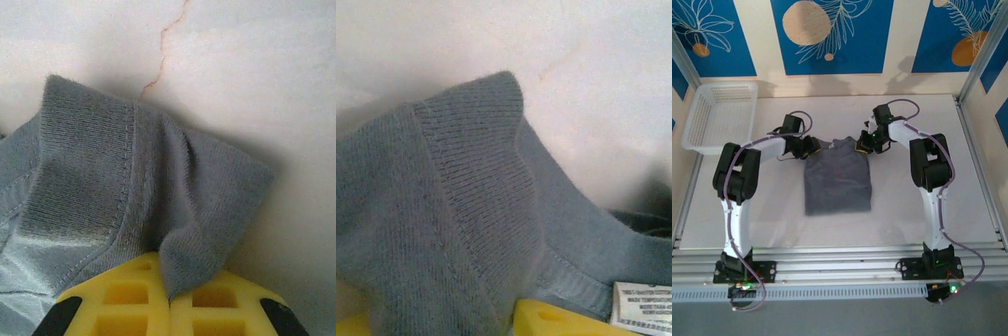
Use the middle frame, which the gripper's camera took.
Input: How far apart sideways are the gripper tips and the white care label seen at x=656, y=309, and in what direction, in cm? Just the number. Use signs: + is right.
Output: +6.2
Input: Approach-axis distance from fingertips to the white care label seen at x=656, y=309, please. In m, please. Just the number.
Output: 0.010
